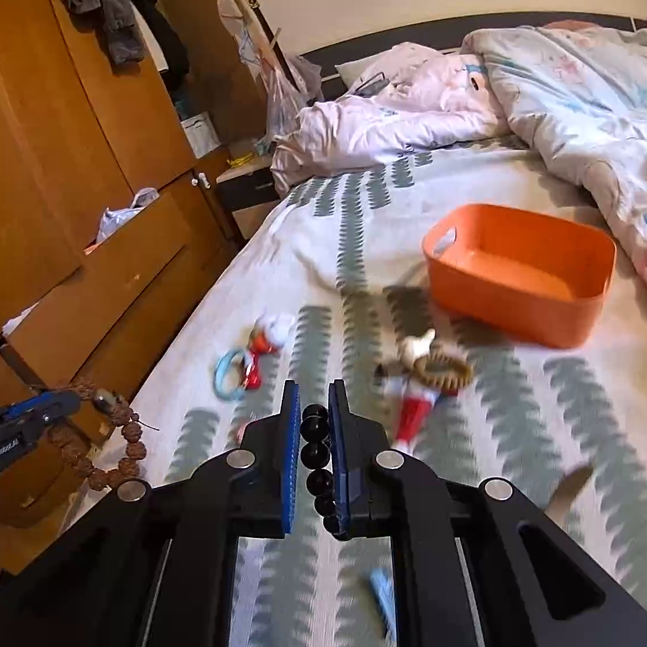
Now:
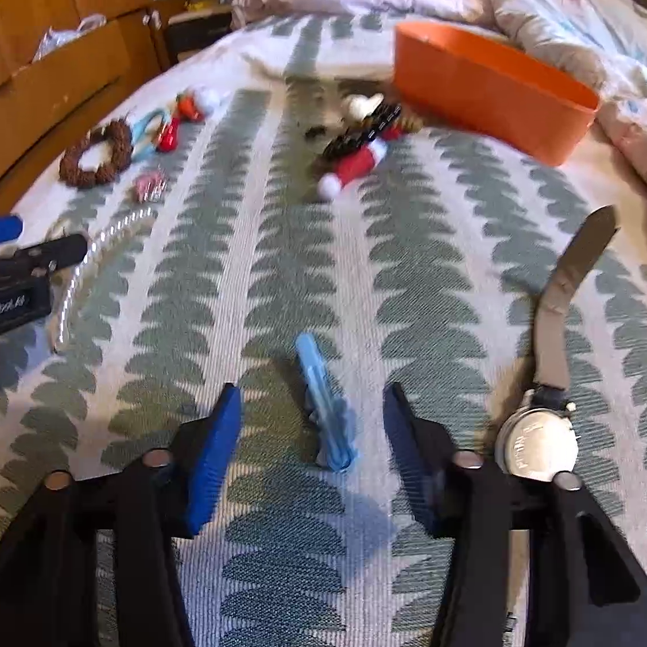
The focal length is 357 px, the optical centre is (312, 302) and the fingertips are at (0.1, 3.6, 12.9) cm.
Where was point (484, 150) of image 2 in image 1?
[513, 365]
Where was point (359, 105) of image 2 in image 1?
[413, 349]
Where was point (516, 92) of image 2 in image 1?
[537, 302]
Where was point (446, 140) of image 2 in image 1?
[481, 366]
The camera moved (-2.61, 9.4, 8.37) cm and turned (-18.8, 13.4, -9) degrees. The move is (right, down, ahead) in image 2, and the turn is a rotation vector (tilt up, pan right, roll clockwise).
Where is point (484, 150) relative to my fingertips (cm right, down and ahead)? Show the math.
In image 1: (513, 365)
Lens distortion: too large to triangulate
Estimated depth ~ 22.6 cm
Right of the camera ~ 12.9 cm
Down from the camera ~ -11.4 cm
From the fingertips = (right, down, depth) - fingertips = (12.9, -11.4, 22.6) - (0.1, 3.6, 12.9) = (12.8, -15.0, 9.7) cm
Between the fingers? no
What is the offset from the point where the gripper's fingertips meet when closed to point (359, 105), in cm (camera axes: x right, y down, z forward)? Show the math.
In image 1: (413, 349)
Lens distortion: too large to triangulate
Estimated depth ~ 24.8 cm
Right of the camera ~ 3.7 cm
Down from the camera ~ -15.4 cm
From the fingertips = (right, down, depth) - fingertips = (3.7, -15.4, 24.8) - (0.1, 3.6, 12.9) = (3.6, -19.0, 11.9) cm
Between the fingers? no
